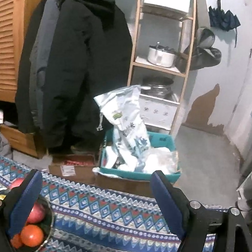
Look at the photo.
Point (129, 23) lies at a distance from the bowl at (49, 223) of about 112.3 cm.
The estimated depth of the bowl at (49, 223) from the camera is 31.5 cm.
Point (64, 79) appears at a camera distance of 54.5 cm.
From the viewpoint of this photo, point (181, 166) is 119.2 cm away.
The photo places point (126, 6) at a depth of 81.5 cm.
